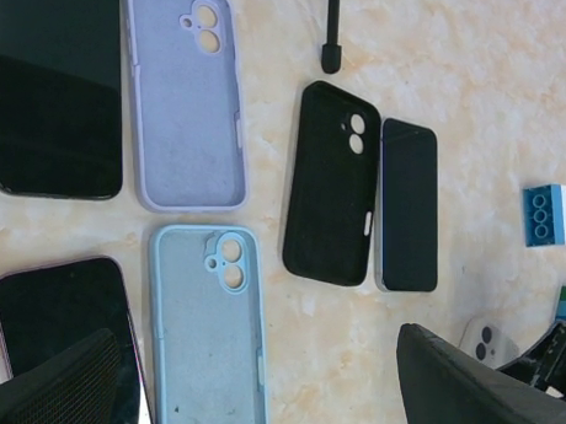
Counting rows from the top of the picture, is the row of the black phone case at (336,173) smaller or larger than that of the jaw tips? The row number is smaller for the black phone case at (336,173).
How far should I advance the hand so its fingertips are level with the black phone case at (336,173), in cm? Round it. Around 24 centimeters to go.
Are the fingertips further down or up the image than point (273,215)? In the image, the fingertips appear further down.
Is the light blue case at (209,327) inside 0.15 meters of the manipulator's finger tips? No
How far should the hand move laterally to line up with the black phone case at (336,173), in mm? Just about 59 millimeters to the right.
